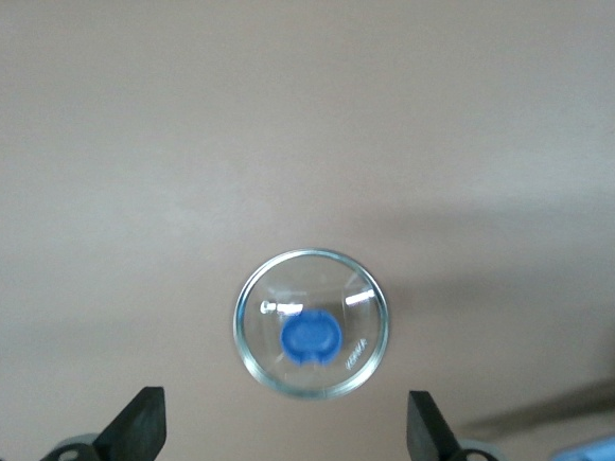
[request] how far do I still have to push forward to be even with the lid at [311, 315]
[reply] 23.9 cm
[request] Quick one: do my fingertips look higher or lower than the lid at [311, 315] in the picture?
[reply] Lower
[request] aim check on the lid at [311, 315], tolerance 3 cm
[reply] Yep
